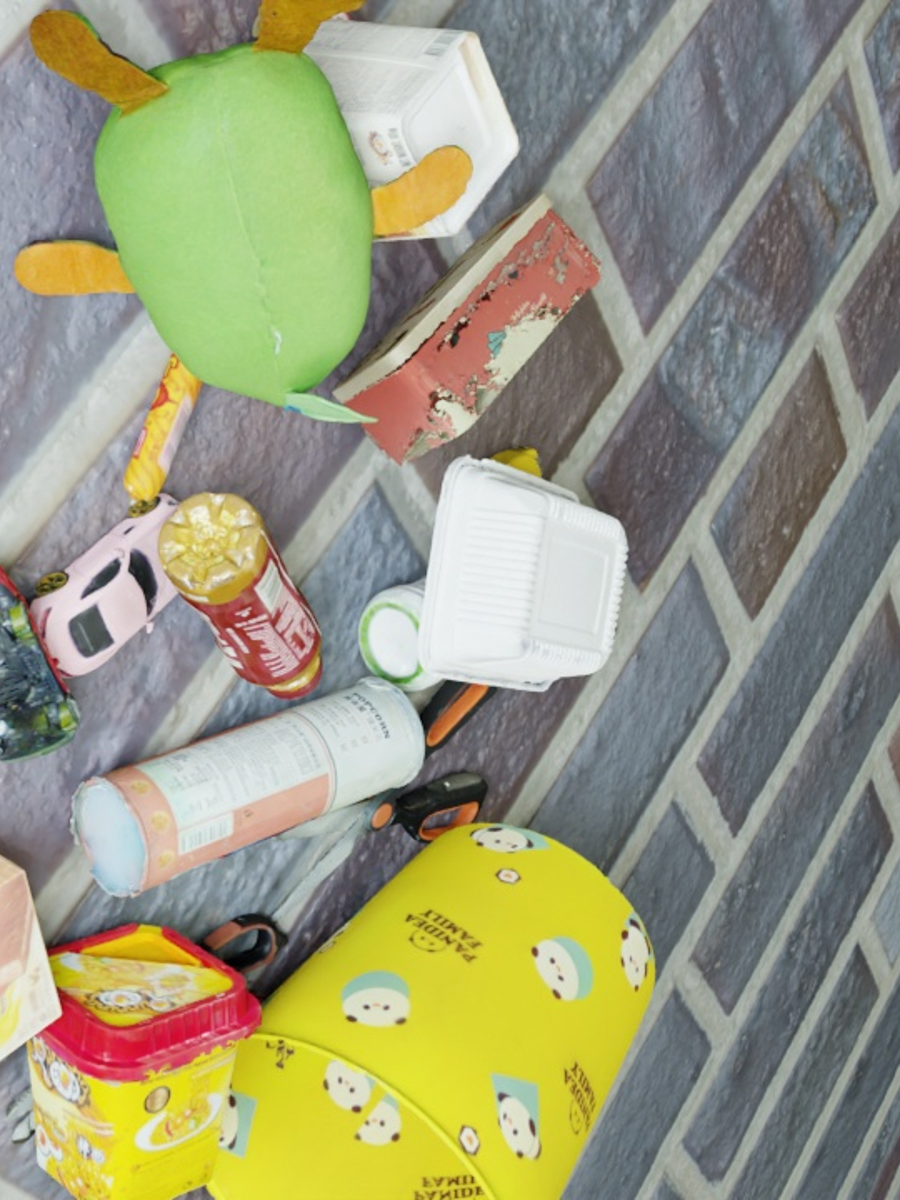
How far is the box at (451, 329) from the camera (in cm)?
92.4
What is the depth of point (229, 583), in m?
0.824
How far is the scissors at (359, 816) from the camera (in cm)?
103.4
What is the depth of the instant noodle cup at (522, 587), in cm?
96.1
